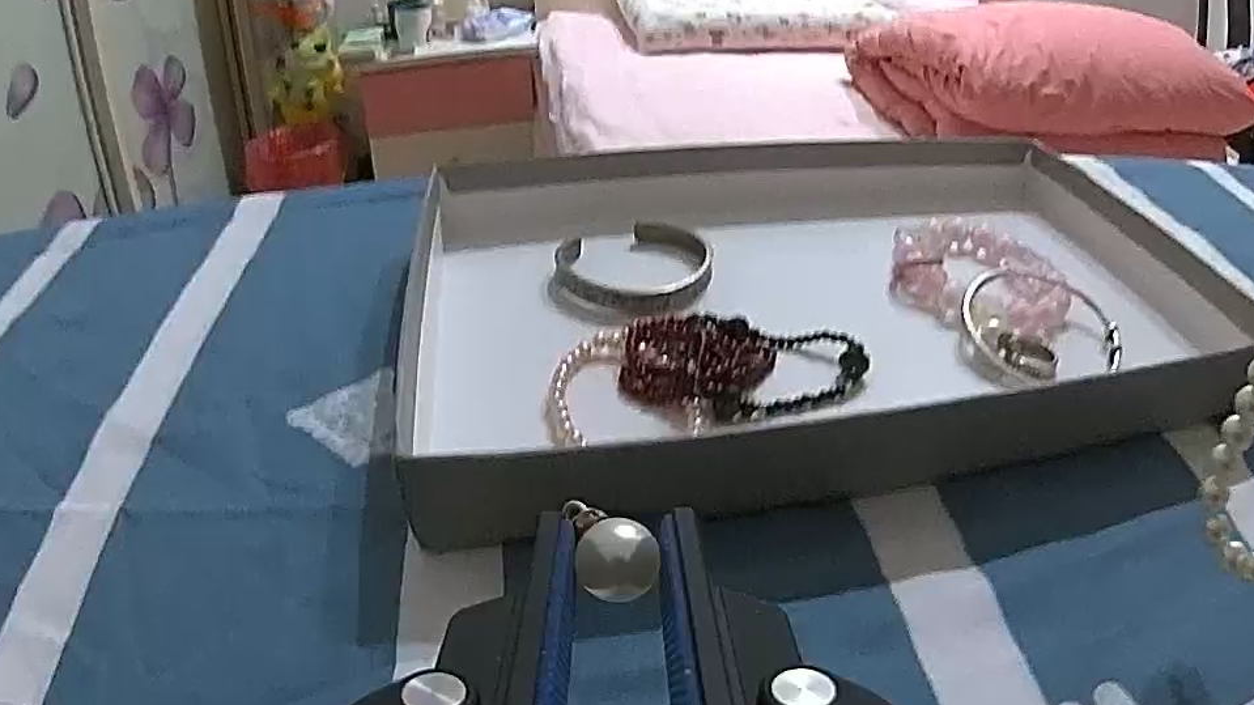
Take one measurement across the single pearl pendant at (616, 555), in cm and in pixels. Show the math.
Actual size ≈ 1.3 cm
Edge pixels: (610, 517), (623, 601)
Size in the image = √((623 - 610)² + (601 - 517)²) = 85 px
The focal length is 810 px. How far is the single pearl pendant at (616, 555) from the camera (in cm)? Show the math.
Distance = focal length · actual size / size in the image = 810 · 1.3 / 85 = 12.4 cm
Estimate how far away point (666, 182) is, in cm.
38.0
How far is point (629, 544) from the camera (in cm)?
12.0
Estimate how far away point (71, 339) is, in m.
0.311
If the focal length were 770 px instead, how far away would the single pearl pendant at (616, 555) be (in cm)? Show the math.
Distance = focal length · actual size / size in the image = 770 · 1.3 / 85 = 11.8 cm
